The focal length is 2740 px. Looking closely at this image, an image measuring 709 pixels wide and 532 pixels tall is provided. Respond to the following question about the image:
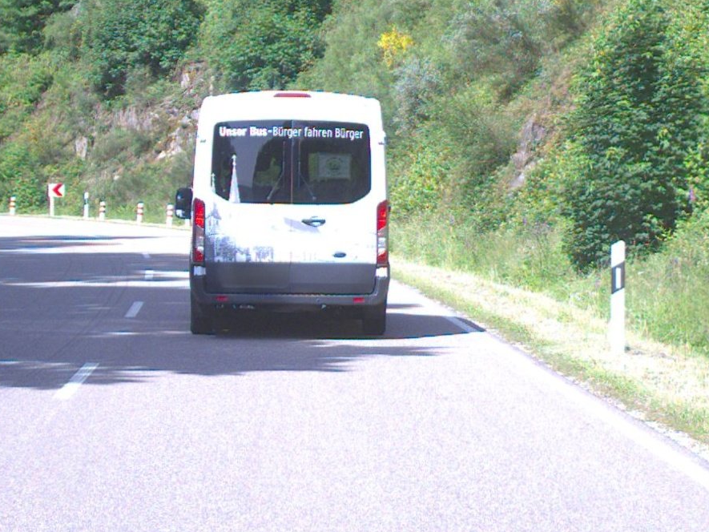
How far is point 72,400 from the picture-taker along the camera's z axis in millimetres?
19685

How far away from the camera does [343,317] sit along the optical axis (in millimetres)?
27626

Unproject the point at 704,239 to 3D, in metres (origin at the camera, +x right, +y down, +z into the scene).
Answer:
(4.52, -0.35, 35.39)

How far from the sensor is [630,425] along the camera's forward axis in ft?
58.5

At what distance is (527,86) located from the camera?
66158 millimetres

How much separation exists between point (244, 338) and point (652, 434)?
1015cm

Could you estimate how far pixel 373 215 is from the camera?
26.6 m

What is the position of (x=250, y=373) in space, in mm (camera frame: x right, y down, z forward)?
(-846, 870, 22278)

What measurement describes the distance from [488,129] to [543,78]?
400 cm

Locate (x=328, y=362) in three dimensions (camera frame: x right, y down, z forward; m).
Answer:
(-0.22, 0.83, 23.80)

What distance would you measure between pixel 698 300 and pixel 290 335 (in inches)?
251

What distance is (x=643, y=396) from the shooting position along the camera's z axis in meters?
20.2

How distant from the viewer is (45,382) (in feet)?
69.7

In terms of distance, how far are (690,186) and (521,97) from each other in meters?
27.7

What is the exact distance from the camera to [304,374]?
2228cm

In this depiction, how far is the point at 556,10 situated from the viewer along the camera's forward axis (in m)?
65.7

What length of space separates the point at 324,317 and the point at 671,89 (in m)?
13.7
